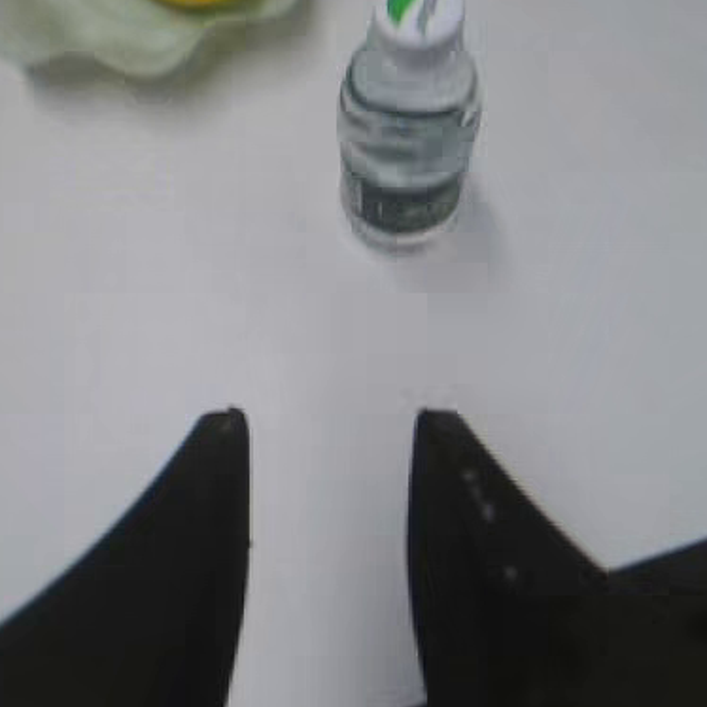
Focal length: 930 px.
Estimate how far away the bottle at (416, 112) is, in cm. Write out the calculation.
Real span ≈ 5.6 cm
Edges: (337, 112), (481, 112)
Span in pixels = 481 − 337 = 144 px
Depth = focal length × real span / span in pixels = 930 × 5.6 / 144 = 36.2 cm
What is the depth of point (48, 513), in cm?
42.1
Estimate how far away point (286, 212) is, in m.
0.474
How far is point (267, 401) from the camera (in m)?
0.436
